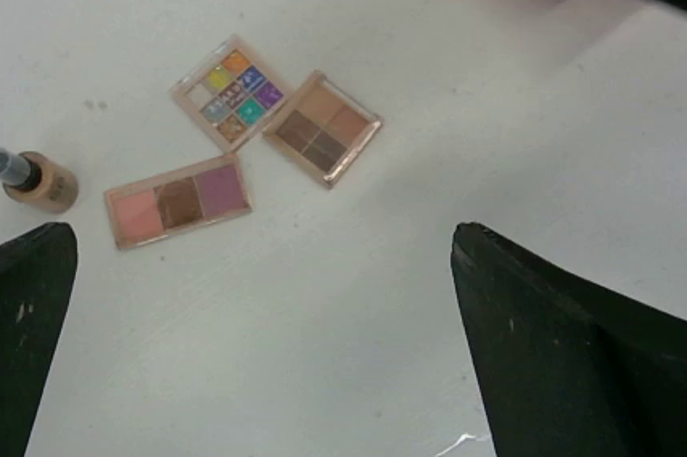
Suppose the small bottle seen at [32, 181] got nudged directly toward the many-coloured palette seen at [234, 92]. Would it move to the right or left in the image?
right

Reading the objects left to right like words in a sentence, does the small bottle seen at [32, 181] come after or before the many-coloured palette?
before

